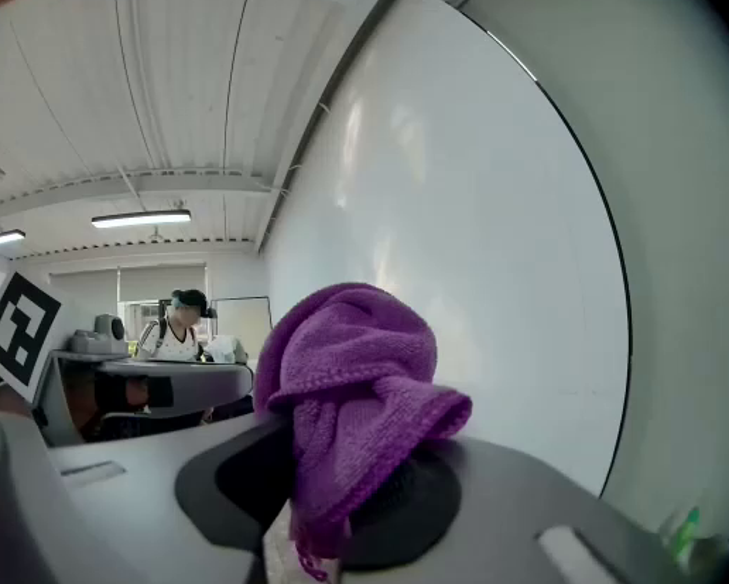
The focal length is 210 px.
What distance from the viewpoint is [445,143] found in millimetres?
654

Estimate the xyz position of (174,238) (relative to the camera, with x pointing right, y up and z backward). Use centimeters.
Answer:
(-341.3, 104.9, -294.7)

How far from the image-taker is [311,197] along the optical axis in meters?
1.674

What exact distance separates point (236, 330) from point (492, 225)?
396.2 centimetres

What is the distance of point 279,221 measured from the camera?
2705 mm

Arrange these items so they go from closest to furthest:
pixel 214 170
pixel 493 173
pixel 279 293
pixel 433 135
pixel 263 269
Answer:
pixel 493 173
pixel 433 135
pixel 214 170
pixel 279 293
pixel 263 269

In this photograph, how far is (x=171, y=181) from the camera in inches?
62.63

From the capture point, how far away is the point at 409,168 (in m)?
0.804

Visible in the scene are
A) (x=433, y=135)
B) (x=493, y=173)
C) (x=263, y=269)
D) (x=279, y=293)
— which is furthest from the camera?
(x=263, y=269)

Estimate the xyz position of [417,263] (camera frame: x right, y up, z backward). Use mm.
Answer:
(205, 109, -826)

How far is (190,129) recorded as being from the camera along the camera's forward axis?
1.196 m

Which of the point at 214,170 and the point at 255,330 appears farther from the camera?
the point at 255,330

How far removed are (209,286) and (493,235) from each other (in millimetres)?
4359

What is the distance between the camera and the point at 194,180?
1730mm

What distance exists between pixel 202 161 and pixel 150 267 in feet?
10.137

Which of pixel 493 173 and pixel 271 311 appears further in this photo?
pixel 271 311

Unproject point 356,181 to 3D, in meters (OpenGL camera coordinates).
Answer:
(-0.031, 0.609, -1.117)

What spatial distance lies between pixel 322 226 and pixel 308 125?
0.968 metres

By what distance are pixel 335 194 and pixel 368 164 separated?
0.375m

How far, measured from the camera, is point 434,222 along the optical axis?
743 millimetres

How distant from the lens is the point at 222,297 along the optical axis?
3505 mm

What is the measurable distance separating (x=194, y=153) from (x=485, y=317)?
254.9 centimetres
